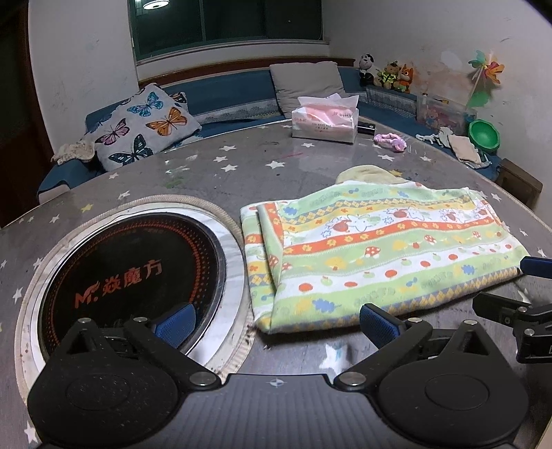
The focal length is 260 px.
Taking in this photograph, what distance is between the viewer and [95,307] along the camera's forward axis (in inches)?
8.09

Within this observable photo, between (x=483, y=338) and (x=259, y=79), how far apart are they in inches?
78.37

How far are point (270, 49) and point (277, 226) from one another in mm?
2611

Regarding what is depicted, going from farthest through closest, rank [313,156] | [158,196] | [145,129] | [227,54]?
1. [227,54]
2. [145,129]
3. [313,156]
4. [158,196]

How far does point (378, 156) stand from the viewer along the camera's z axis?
0.41 meters

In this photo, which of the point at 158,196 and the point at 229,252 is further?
the point at 158,196

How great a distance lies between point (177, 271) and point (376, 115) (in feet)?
6.36

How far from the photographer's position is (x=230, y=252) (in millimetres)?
254

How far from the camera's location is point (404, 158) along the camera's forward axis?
1.333 feet

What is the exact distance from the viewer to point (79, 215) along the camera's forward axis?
1.078 ft

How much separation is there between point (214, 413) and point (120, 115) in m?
1.65

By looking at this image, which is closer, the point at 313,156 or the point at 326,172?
the point at 326,172

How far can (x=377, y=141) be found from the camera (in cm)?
45.0

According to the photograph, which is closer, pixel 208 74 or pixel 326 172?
pixel 326 172

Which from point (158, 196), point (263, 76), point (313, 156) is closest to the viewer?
point (158, 196)

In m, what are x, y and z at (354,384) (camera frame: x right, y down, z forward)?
(0.020, 0.037, 0.057)

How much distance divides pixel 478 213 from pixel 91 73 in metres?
2.10

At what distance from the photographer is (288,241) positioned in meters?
0.23

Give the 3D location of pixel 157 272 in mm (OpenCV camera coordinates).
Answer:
(-121, 30, 238)

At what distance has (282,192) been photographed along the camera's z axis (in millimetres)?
325

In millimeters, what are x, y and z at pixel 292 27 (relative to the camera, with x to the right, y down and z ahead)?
(155, -2370, 2092)

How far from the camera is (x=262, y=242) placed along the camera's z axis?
239 millimetres

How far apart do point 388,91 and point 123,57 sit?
2083mm
